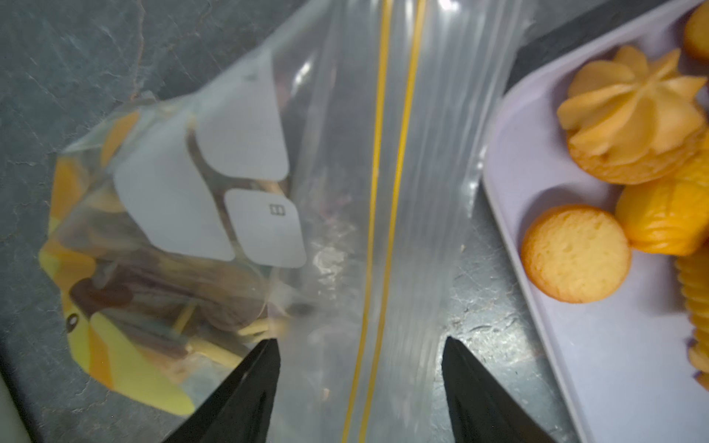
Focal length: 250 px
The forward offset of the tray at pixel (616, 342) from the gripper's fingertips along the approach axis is 1.9 cm.
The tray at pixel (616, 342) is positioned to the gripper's right.
